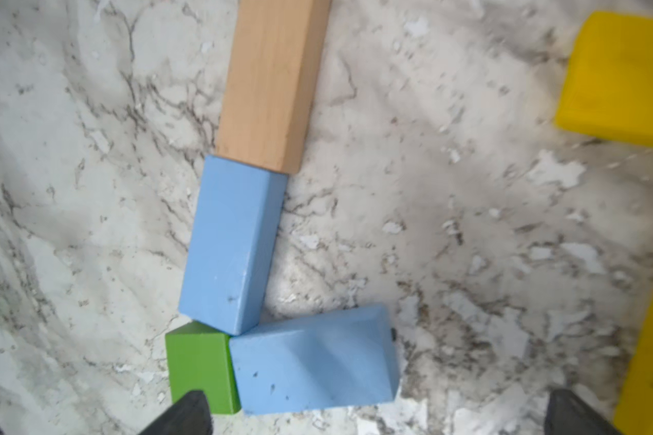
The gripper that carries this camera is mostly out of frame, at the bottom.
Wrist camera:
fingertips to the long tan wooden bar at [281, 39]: 0.117 m
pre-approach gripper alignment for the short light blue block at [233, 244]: 0.052 m left, 0.021 m up
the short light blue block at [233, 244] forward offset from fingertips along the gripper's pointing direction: 0.050 m
